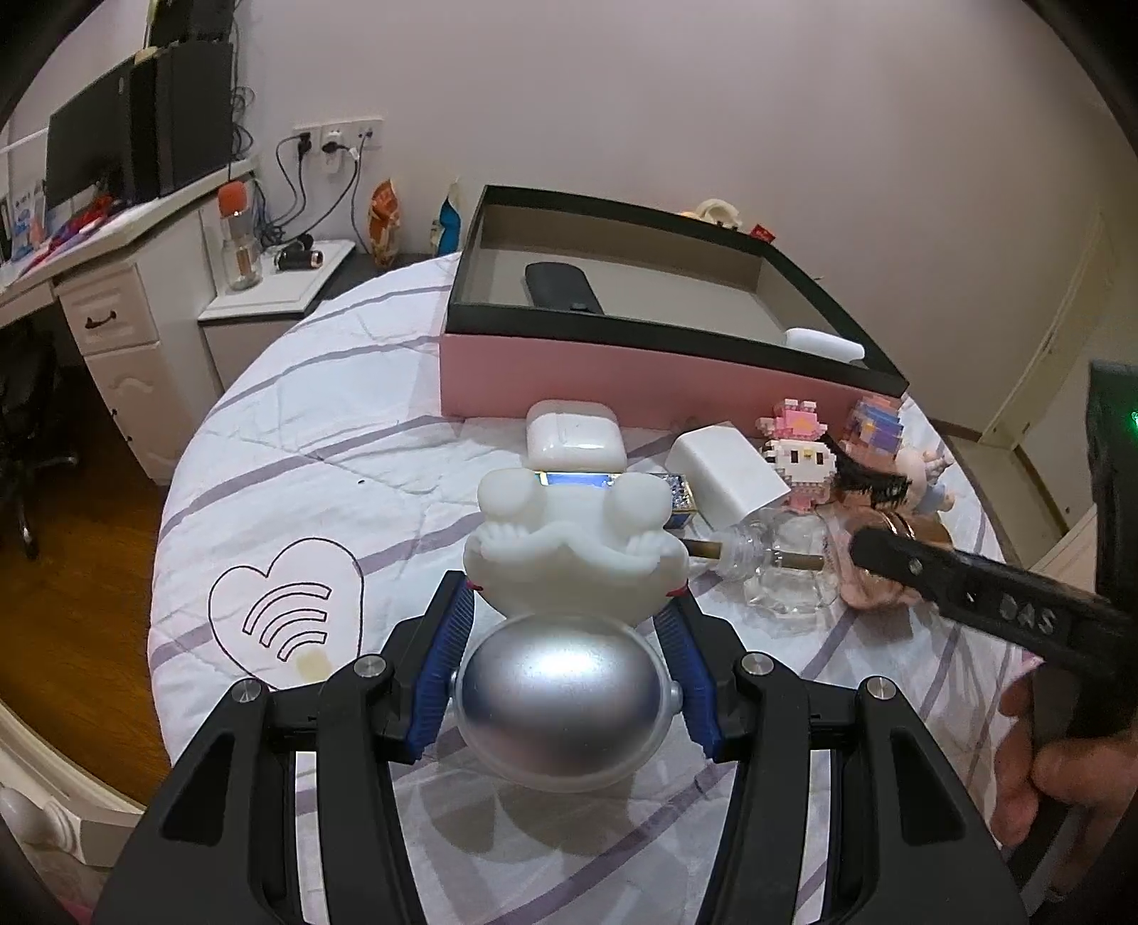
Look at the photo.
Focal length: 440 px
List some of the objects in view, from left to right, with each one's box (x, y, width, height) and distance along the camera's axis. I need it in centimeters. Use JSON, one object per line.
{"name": "clear glass bottle", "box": [218, 181, 44, 110], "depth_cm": 70.9}
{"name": "orange snack bag", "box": [368, 179, 32, 90], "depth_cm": 88.5}
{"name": "pink black open box", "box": [440, 186, 468, 249], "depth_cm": 18.6}
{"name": "white plastic cube", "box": [665, 423, 125, 107], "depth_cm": 18.3}
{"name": "clear glass bottle", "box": [691, 509, 148, 106], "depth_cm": 16.7}
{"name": "pink pixel block figurine", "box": [757, 398, 79, 115], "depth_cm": 19.6}

